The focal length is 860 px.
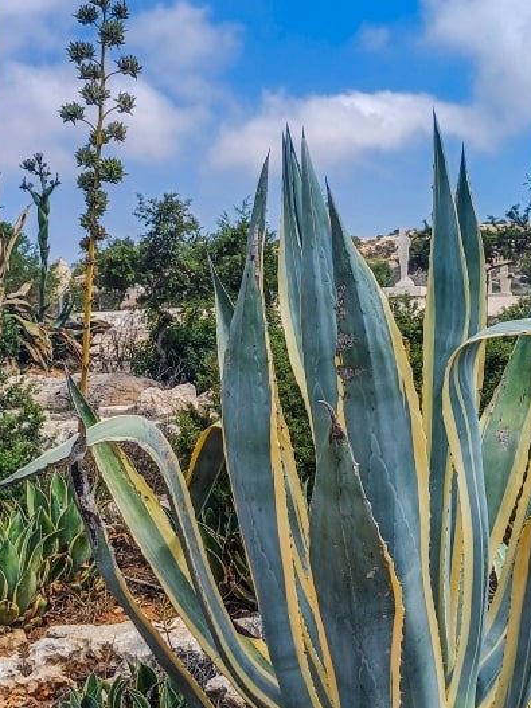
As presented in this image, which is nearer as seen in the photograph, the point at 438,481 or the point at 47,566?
the point at 438,481

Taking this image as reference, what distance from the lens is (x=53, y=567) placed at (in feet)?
14.5

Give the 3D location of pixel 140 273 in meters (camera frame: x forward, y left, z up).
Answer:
(13.01, 1.91, 1.24)

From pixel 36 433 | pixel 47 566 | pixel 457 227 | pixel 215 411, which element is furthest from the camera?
pixel 36 433

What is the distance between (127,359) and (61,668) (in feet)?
29.7

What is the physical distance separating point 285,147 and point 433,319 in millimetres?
552

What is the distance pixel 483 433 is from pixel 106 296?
1653 cm

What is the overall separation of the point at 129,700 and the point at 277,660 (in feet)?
2.52

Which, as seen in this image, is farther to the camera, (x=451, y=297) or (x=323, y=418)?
(x=451, y=297)

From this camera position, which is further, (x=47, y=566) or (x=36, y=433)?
(x=36, y=433)

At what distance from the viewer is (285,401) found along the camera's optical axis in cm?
507

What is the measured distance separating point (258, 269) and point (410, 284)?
2762 cm

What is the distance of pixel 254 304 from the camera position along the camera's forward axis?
1790 mm

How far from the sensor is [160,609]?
405cm

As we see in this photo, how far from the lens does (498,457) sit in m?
2.44

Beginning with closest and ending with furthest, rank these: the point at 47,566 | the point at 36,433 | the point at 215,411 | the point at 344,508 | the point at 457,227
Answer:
the point at 344,508, the point at 457,227, the point at 47,566, the point at 215,411, the point at 36,433

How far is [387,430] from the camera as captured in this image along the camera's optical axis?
5.77 feet

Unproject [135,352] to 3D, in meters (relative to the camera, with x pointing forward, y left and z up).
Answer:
(12.23, 1.86, 0.03)

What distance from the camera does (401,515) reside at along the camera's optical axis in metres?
1.77

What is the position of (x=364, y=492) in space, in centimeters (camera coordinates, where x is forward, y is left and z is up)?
(168, -19, -26)

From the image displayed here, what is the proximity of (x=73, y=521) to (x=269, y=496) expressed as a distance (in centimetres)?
296

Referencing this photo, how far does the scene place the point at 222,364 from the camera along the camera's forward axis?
76.5 inches

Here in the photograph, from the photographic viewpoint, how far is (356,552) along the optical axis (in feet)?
5.31
